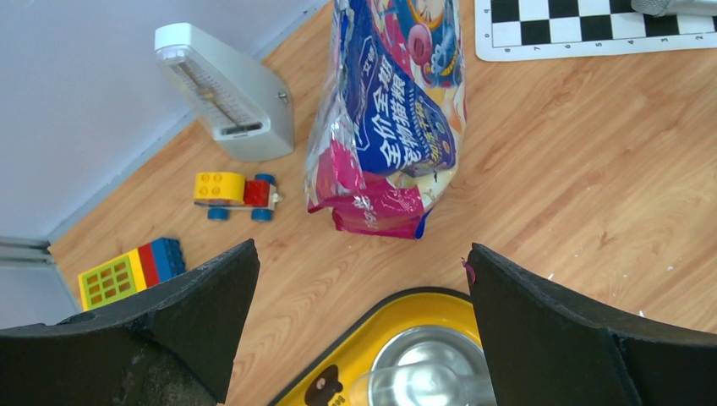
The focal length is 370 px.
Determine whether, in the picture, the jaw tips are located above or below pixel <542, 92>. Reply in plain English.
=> In the picture, the jaw tips are below pixel <542, 92>.
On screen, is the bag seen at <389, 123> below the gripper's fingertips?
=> No.
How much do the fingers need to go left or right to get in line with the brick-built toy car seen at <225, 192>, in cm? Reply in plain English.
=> The lateral shift required before the jaws line up with the brick-built toy car seen at <225, 192> is 16.2 centimetres left.
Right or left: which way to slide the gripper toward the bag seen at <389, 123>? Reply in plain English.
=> Compared with the jaws, the bag seen at <389, 123> is off to the right.
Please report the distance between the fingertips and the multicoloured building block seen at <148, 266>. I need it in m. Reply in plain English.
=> Right now, the multicoloured building block seen at <148, 266> is 0.444 metres from the gripper tips.
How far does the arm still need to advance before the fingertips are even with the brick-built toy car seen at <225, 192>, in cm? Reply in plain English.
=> The fingertips would draw even with the brick-built toy car seen at <225, 192> after a forward move of 19.9 centimetres.
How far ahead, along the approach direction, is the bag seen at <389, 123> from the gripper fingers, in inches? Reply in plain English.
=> Moving straight along its axis, the tool tip reaches the level of the bag seen at <389, 123> after 5.0 inches.
